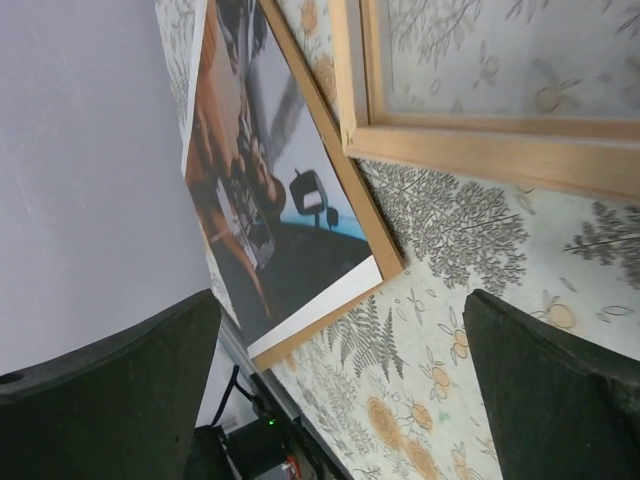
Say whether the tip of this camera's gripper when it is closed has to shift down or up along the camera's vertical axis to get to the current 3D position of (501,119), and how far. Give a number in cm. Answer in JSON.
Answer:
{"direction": "up", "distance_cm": 6.5}

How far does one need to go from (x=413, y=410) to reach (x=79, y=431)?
236 millimetres

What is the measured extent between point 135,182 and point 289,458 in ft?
1.480

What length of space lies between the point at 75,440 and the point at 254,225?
1.197ft

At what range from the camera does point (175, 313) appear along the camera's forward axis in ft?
0.385

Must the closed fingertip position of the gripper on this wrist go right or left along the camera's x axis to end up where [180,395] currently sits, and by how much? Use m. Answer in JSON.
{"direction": "left", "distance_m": 0.044}

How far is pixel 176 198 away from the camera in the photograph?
2.310 feet

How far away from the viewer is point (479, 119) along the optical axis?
0.545ft

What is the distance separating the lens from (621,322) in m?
0.138

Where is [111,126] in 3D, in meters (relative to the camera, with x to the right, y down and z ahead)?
(-0.295, -0.161, 0.628)

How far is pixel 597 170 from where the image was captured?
11.4 cm

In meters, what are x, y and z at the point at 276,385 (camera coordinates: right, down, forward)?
(-0.055, 0.187, 0.556)

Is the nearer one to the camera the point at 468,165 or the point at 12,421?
the point at 12,421

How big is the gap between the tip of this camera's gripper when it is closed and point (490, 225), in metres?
0.075

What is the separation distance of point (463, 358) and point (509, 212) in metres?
0.086

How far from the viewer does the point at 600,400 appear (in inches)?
2.63

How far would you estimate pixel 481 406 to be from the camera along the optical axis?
0.213 m

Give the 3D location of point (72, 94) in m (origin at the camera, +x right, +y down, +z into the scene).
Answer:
(-0.330, -0.194, 0.594)

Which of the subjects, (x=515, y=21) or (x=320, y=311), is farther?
(x=320, y=311)

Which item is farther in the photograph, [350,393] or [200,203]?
[200,203]

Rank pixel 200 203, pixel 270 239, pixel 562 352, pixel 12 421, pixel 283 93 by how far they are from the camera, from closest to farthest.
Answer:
1. pixel 12 421
2. pixel 562 352
3. pixel 283 93
4. pixel 270 239
5. pixel 200 203

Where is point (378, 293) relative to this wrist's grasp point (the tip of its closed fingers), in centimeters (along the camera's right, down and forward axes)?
(3.0, 1.4, 12.2)

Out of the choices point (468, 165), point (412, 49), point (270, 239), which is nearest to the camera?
point (468, 165)

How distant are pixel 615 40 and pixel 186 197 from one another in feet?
2.179

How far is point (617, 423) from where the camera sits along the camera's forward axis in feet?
0.206

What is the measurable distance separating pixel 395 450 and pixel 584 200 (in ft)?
0.784

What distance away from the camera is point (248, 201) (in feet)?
1.409
